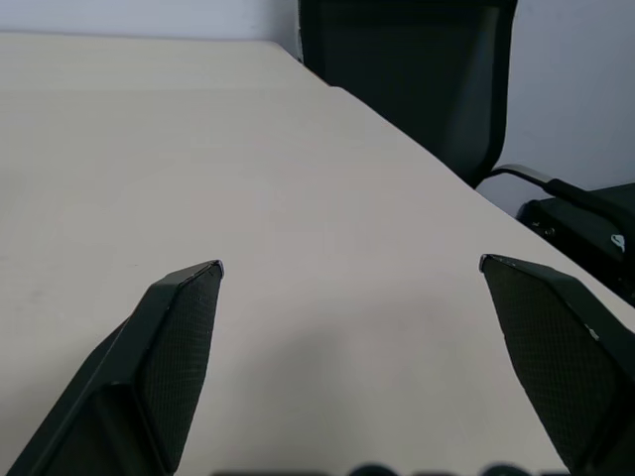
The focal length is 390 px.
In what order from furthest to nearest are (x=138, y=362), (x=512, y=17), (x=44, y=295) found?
(x=512, y=17)
(x=44, y=295)
(x=138, y=362)

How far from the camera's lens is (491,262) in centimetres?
9.9

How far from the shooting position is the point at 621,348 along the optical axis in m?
0.062

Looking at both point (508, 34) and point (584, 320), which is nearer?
point (584, 320)

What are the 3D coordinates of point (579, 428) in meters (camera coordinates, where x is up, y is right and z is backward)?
(-0.033, 0.047, -0.068)

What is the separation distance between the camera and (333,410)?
0.122 meters

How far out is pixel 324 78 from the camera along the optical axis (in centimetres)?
61.8

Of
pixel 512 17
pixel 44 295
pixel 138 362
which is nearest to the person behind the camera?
pixel 138 362

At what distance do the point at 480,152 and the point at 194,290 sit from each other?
0.892 m

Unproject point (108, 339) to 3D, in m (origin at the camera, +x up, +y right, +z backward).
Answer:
(-0.017, -0.035, -0.066)

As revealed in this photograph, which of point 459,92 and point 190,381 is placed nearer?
point 190,381

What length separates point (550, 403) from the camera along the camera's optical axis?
7.5cm

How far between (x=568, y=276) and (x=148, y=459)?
0.280ft

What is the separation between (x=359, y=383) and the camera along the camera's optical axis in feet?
0.429

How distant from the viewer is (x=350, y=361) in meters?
0.138

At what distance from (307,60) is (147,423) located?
62.7 cm

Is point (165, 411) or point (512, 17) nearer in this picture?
point (165, 411)

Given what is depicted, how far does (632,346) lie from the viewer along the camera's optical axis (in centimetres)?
6.2

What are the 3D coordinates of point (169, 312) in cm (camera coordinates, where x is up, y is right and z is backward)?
(-1.3, -2.6, -7.0)

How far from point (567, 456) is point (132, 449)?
0.249 ft

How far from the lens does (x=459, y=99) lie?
0.802 m

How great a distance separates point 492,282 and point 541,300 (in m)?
0.021

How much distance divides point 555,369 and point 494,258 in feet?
0.103
